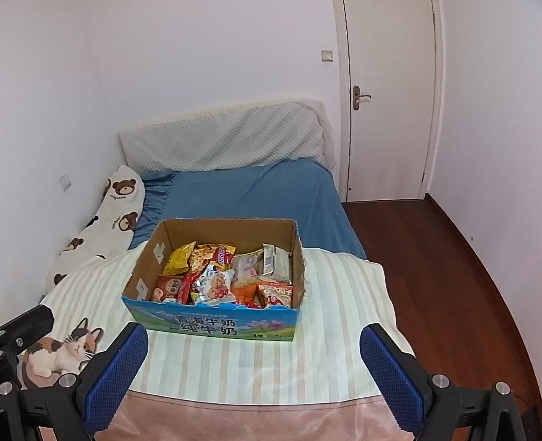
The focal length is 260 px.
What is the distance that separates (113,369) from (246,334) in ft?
1.310

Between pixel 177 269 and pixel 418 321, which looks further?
pixel 418 321

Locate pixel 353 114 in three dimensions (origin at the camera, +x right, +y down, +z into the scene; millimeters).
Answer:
(612, -798, 1729)

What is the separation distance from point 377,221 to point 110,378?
2.123m

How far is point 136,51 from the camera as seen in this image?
4.320 ft

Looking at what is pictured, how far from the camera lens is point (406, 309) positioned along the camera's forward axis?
1301mm

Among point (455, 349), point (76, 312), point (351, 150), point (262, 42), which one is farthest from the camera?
point (351, 150)

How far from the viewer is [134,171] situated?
5.316ft

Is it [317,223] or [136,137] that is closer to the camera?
[317,223]

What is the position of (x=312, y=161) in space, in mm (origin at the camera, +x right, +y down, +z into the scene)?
(295, -422, 1772)

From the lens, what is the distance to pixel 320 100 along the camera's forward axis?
1.665 meters

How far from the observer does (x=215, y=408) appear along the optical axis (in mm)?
336

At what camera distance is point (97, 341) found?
0.415 meters

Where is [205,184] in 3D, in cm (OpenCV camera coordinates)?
(-42.2, -24.1, 163.9)

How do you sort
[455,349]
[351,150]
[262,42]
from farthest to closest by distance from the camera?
[351,150] → [262,42] → [455,349]

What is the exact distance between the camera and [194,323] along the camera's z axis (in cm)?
41.6

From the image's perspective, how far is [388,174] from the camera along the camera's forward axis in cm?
205.6

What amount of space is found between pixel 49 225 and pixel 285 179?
55.18 inches

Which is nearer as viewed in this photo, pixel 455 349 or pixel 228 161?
pixel 455 349

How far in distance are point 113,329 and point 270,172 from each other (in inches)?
55.28

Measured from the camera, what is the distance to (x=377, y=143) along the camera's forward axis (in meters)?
1.880

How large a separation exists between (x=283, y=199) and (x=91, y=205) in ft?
3.923

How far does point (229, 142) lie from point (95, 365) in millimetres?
1800
